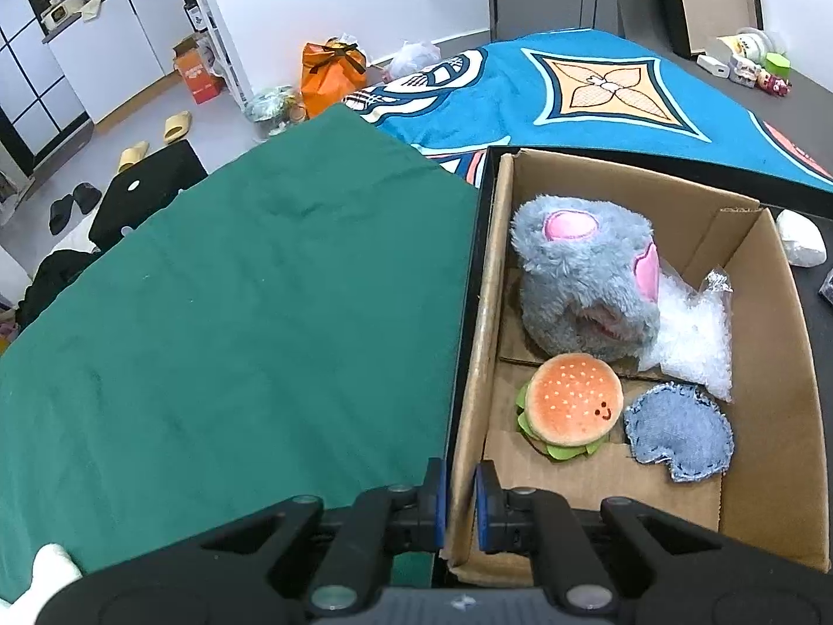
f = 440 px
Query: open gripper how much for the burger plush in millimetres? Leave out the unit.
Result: 50
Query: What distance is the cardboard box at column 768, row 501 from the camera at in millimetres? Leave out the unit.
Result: 163
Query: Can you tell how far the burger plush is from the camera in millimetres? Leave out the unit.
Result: 214
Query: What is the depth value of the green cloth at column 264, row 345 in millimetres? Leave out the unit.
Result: 302
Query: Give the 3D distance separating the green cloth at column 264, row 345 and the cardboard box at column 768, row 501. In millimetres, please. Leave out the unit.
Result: 334
